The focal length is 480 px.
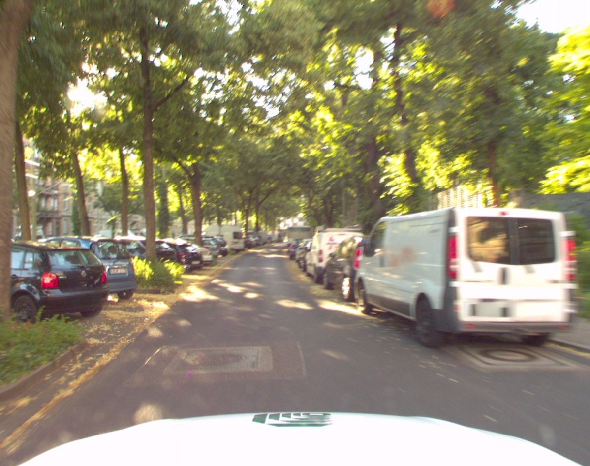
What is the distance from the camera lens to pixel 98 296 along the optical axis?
8.90 meters

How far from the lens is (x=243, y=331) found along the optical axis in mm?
8076

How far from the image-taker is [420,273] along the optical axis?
698 centimetres

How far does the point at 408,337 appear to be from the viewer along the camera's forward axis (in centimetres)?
762

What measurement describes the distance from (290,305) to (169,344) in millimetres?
4250

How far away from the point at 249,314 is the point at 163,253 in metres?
8.89

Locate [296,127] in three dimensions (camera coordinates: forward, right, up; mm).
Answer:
(15218, 22, 3316)

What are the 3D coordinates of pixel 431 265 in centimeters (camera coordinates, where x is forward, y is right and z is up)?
(667, 188, -44)

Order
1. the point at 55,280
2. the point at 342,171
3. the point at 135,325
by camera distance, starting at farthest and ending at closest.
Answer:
the point at 342,171
the point at 135,325
the point at 55,280

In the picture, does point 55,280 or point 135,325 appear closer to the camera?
point 55,280

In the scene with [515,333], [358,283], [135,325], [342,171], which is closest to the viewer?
[515,333]

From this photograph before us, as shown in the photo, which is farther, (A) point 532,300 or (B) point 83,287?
(B) point 83,287

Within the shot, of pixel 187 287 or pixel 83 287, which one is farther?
pixel 187 287

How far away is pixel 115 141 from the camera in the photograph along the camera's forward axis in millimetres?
22109

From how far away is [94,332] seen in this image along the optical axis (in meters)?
8.16

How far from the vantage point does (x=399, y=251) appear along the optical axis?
7.85 meters

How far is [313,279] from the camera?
18.6 metres

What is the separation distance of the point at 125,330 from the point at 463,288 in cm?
580

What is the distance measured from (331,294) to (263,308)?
3.42m

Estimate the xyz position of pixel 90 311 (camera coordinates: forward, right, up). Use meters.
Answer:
(8.83, -3.83, -1.45)

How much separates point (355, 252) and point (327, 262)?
14.5 ft

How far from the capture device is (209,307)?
1102cm

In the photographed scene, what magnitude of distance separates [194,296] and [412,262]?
7658 mm
